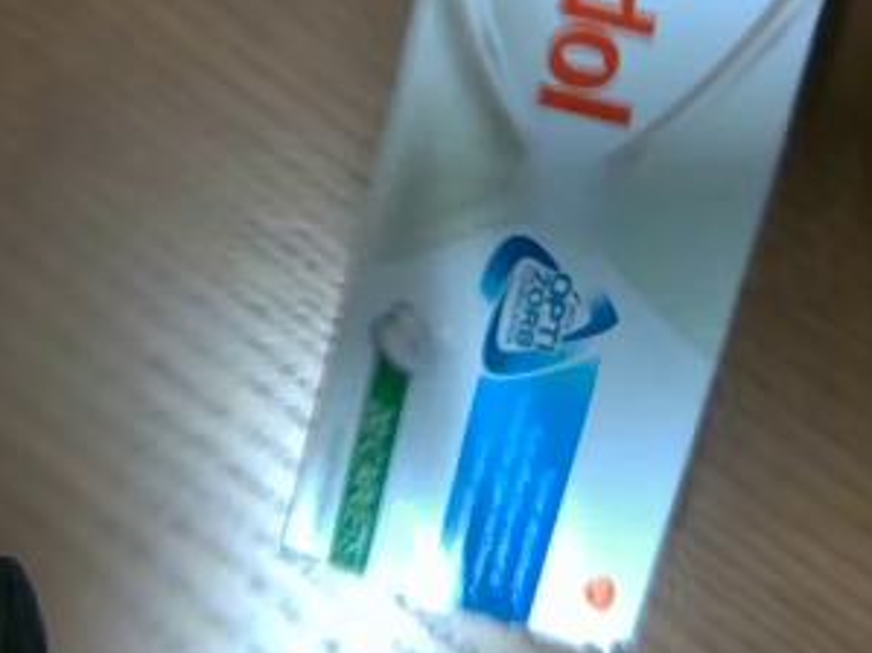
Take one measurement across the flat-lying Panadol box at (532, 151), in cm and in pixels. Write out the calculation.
Physical span ≈ 4.7 cm
Edge pixels: (390, 116), (761, 209)
Span in pixels = √((761 - 390)² + (209 - 116)²) = 382 px
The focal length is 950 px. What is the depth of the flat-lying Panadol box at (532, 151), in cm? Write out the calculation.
Depth = focal length · physical span / span in pixels = 950 · 4.7 / 382 = 11.7 cm
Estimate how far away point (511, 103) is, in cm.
11.4
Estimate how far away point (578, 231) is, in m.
0.115
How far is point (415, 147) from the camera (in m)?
0.119
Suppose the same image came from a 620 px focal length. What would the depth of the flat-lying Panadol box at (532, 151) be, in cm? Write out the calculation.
Depth = focal length · physical span / span in pixels = 620 · 4.7 / 382 = 7.6 cm
